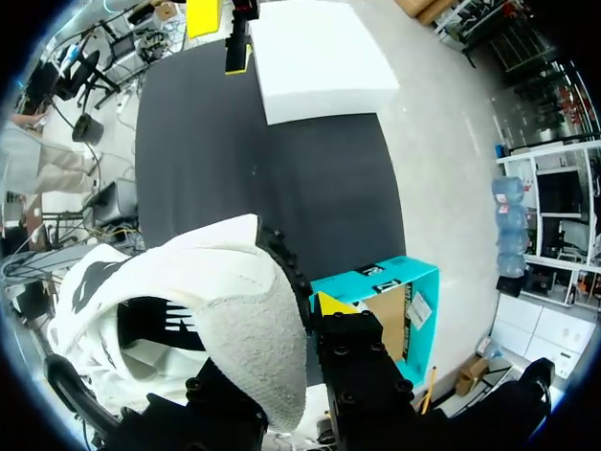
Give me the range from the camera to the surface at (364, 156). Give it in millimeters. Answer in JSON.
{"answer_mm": 489}

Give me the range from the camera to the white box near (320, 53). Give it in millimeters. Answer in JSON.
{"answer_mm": 321}

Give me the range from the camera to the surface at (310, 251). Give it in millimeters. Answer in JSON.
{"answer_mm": 487}

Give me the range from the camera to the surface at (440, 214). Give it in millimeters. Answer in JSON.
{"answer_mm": 1385}

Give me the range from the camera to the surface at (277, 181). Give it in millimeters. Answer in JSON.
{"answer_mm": 469}

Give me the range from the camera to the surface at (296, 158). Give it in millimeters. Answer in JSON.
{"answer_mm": 471}

